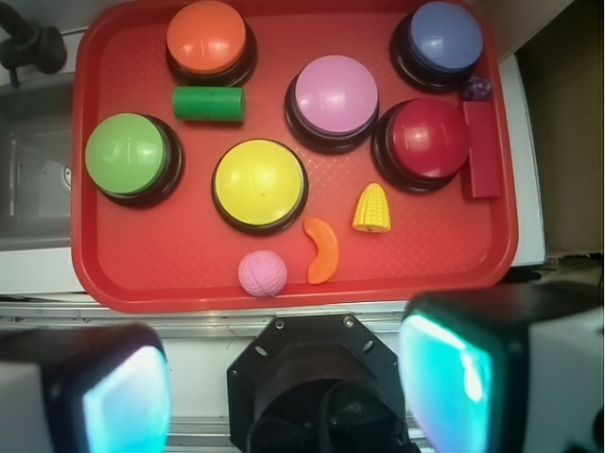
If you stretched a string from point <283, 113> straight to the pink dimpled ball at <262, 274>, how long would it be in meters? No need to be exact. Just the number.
0.15
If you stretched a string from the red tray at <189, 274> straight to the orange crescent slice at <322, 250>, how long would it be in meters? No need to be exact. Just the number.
0.12
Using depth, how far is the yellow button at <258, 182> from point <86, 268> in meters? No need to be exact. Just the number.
0.18
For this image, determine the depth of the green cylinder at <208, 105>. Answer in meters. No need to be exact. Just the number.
0.28
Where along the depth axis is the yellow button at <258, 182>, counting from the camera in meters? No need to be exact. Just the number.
0.26
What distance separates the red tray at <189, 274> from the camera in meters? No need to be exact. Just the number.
0.29
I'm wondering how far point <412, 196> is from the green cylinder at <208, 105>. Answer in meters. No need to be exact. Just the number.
0.21
